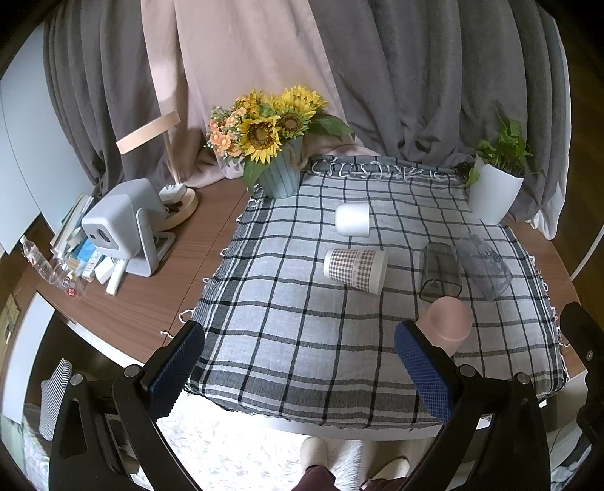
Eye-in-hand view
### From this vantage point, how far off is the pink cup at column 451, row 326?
approximately 0.201 m

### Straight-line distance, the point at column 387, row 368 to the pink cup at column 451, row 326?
approximately 0.118 m

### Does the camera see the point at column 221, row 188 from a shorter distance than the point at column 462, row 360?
no

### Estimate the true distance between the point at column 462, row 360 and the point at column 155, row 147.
approximately 1.040 m

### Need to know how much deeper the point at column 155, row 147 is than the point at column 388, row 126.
approximately 0.158 m

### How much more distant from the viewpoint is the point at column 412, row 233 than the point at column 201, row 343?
approximately 0.352 m

